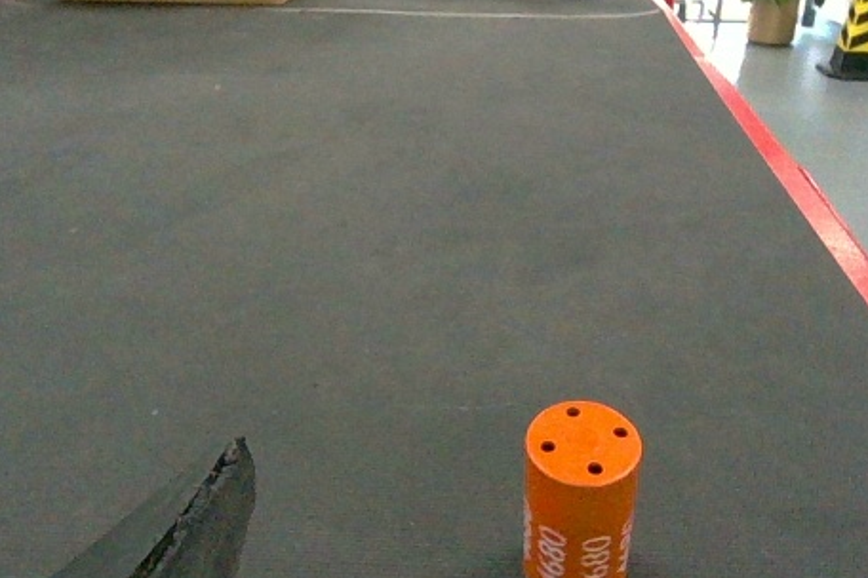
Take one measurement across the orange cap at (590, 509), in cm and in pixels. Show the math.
Physical span ≈ 4.1 cm
Opposite edges: (526, 508), (635, 510)
Span in the image = sqrt((635 - 526)^2 + (510 - 508)^2) = 109 px
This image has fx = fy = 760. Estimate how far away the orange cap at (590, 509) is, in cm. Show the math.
Distance = focal length * physical span / span in the image = 760 * 4.1 / 109 = 28.6 cm
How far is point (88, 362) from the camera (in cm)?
45.7
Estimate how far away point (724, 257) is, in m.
0.58
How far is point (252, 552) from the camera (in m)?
0.33
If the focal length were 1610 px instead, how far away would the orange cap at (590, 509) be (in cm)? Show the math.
Distance = focal length * physical span / span in the image = 1610 * 4.1 / 109 = 60.6 cm
